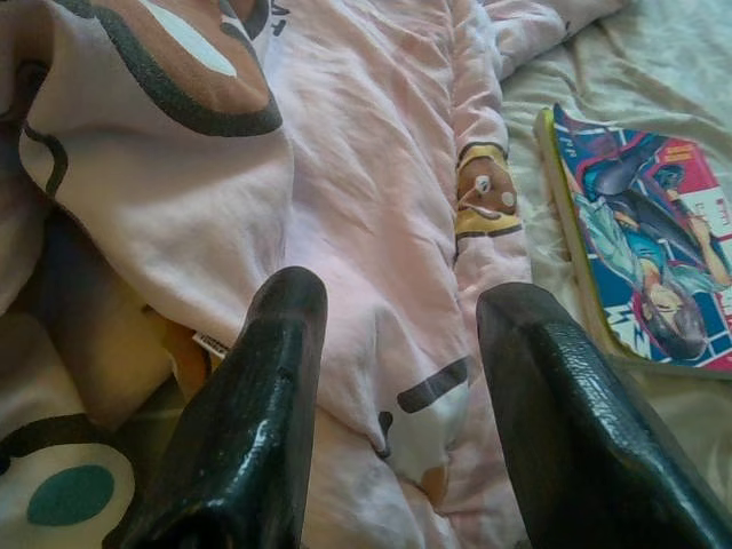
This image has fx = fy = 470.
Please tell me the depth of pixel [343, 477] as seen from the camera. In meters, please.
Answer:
0.19
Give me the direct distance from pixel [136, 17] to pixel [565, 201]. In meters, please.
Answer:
0.27
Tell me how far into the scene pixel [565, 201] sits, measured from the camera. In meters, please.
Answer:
0.32
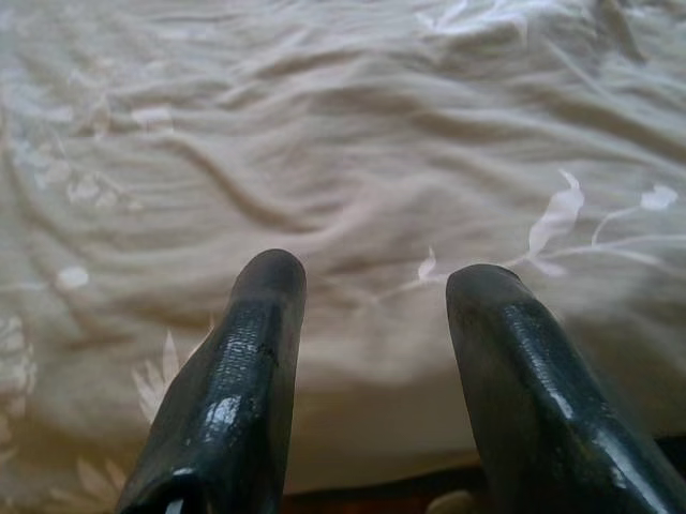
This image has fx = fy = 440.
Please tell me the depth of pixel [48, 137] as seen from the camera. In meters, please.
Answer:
0.33
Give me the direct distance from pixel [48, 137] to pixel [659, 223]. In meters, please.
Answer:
0.42
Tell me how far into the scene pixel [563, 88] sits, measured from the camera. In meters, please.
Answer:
0.30
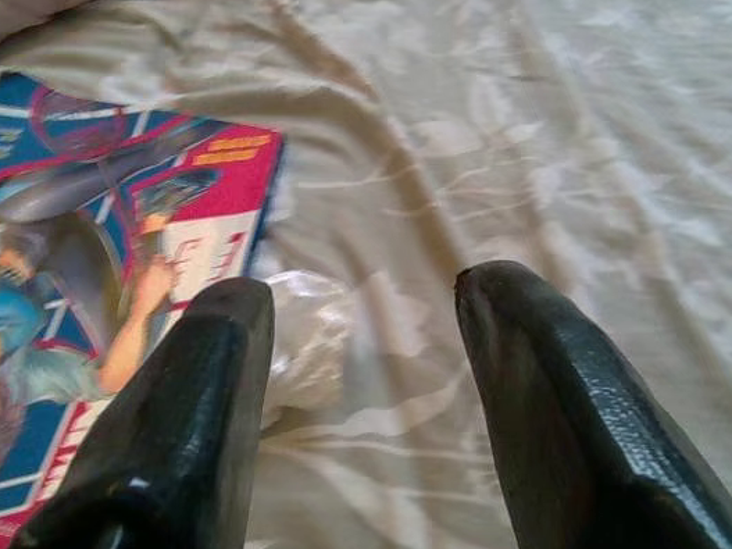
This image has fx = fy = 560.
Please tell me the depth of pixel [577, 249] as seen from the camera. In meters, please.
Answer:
0.28
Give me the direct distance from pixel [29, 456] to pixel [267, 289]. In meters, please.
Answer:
0.15
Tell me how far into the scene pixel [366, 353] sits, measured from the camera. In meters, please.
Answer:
0.25
